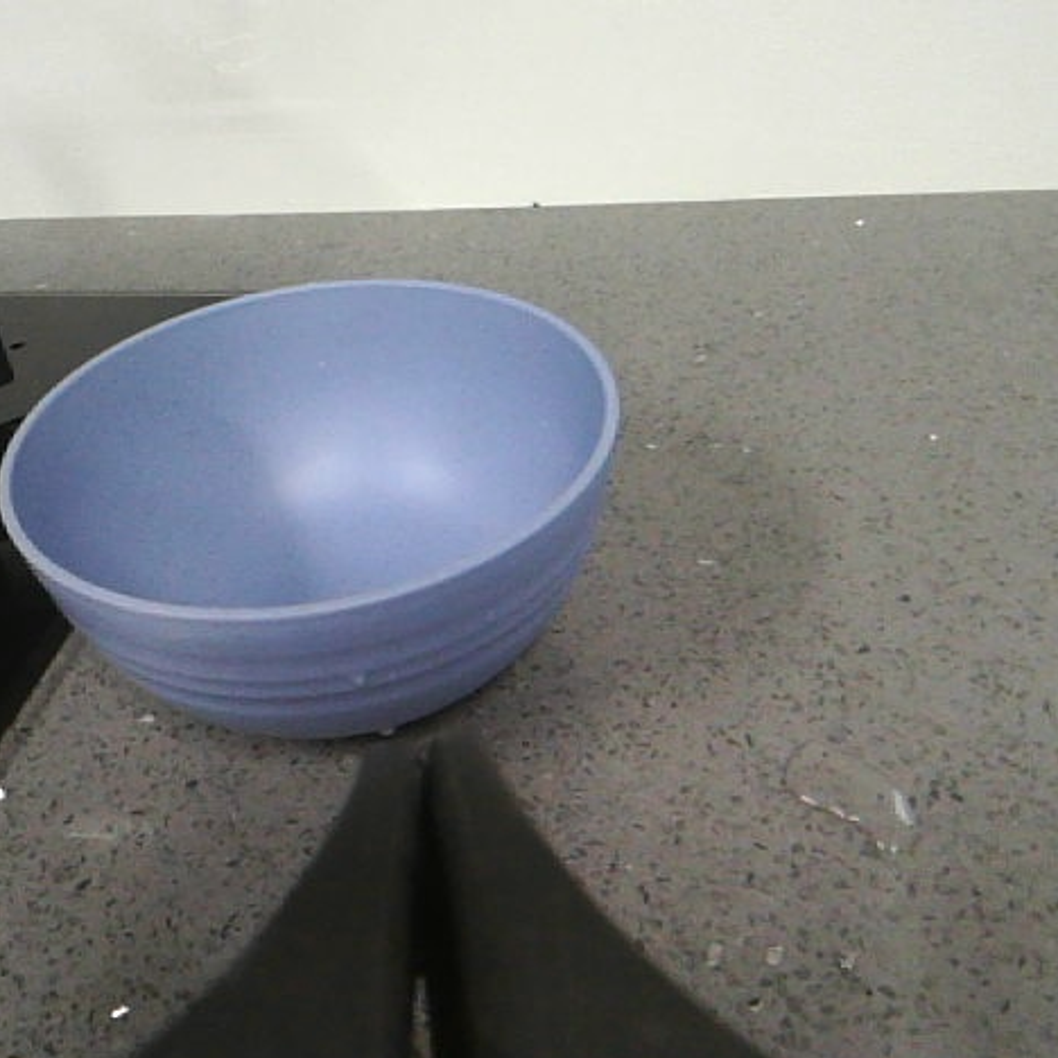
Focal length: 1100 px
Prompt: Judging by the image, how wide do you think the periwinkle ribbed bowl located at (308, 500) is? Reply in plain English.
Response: The real width of the periwinkle ribbed bowl located at (308, 500) is roughly 5.3 in.

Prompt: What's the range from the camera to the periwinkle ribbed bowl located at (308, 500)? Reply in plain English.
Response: The estimated depth of the periwinkle ribbed bowl located at (308, 500) from the camera is 13.3 in.

